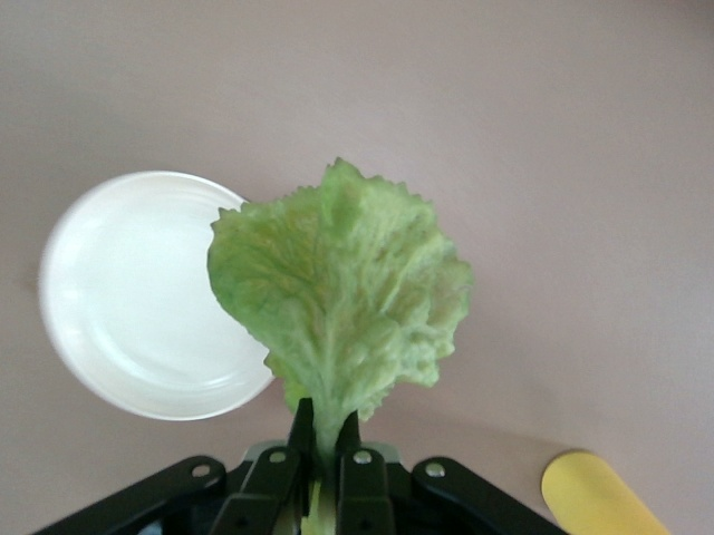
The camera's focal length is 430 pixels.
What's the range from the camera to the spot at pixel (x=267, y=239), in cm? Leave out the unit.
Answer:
15.0
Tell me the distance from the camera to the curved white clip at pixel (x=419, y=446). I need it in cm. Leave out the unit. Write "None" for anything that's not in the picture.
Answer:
None
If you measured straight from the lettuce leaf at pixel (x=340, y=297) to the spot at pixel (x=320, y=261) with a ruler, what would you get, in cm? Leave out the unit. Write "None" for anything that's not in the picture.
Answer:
1.4
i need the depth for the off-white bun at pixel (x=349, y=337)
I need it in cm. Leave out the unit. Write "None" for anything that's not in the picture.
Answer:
None
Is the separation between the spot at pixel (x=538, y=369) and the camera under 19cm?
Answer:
no
